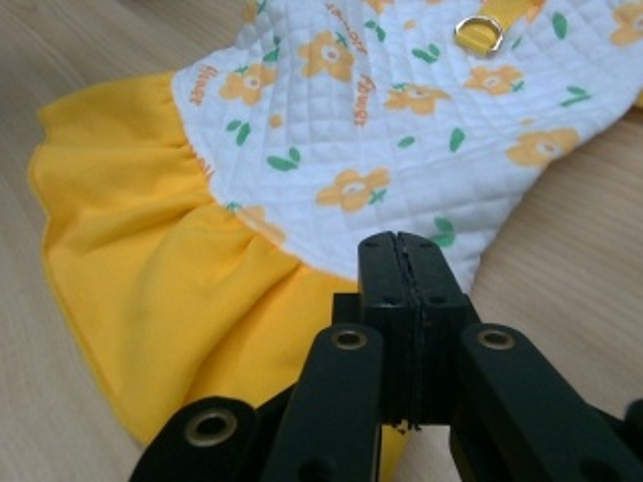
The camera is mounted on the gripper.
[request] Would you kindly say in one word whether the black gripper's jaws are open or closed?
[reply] Closed
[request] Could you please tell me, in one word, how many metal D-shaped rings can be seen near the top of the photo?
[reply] One
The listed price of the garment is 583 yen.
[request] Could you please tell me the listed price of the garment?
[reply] 583 yen
[request] Depth estimate for point <501, 244>, please. Measure in cm. No need to be exact. Answer in JSON.
[reply] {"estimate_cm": 16}
[request] camera to the dress near <364, 131> distance pls
Measure in cm. No need to be exact. Answer in JSON.
[reply] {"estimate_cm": 19}
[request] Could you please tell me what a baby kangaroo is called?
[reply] A joey
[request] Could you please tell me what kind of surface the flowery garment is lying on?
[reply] A light wood-grain surface
[request] Looking at this photo, is point <418, 286> farther from the camera than point <250, 159>? Answer in JSON.
[reply] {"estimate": false}
